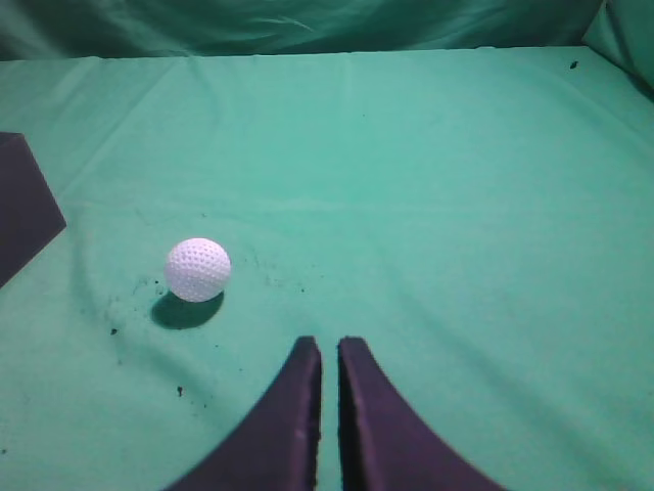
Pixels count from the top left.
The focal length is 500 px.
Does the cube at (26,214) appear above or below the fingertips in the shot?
above

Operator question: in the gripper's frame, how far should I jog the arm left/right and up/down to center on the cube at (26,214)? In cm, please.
left by 20.4 centimeters / down by 6.5 centimeters

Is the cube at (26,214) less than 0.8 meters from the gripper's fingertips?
yes

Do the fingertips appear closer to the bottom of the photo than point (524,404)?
no

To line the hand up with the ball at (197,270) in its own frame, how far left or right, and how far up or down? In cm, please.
left by 7.2 centimeters / down by 7.2 centimeters

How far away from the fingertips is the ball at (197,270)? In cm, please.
roughly 19.0 centimeters

